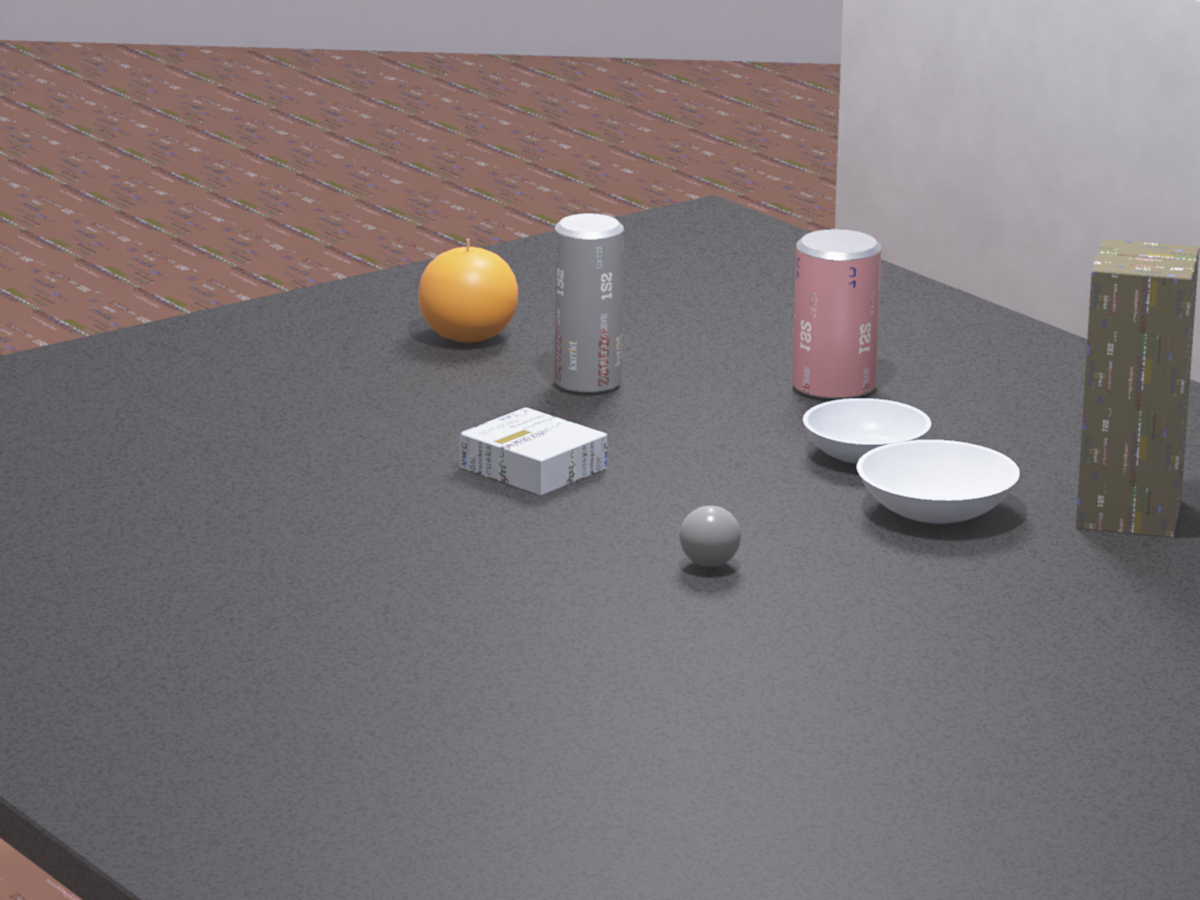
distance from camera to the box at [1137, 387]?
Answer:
2.66 m
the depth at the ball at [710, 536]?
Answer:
2.61 m
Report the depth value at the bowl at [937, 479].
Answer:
2.78 m
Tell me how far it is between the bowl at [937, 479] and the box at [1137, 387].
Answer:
0.18 m
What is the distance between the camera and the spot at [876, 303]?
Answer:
2.94 m
